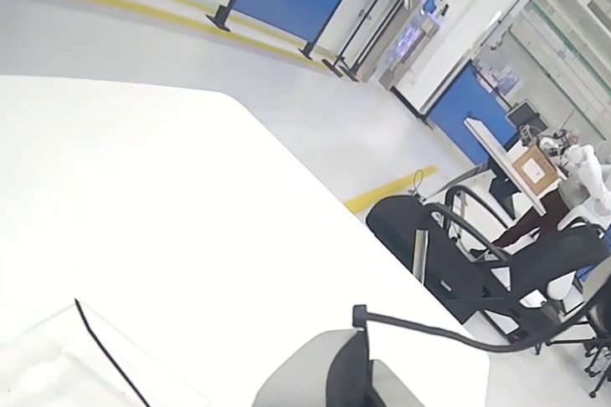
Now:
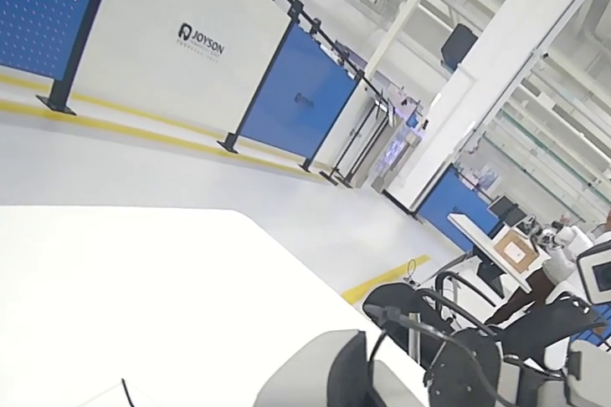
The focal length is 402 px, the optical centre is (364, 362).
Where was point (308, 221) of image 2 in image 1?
[308, 119]
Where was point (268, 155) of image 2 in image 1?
[264, 35]
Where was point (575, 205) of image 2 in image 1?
[598, 120]
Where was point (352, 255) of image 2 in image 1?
[355, 161]
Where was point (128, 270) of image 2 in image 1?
[89, 160]
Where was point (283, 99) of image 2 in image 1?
out of view
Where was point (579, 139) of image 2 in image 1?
out of view
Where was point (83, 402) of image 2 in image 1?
[33, 326]
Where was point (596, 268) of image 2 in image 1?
moved
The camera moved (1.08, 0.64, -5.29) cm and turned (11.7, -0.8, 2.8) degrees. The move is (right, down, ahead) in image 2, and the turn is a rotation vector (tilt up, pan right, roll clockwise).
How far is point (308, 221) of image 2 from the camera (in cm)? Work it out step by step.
In image 1: (308, 119)
Lens distortion: small
Corrected for the turn = (308, 119) rotated by (-11.7, 0.8, -2.8) degrees = (310, 223)
Disparity in x = 310 - 308 = 2 px, too small to triangulate
Depth ~ 326.9 cm
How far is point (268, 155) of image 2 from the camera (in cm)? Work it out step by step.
In image 1: (264, 35)
Lens distortion: too large to triangulate
Depth ~ 361.8 cm
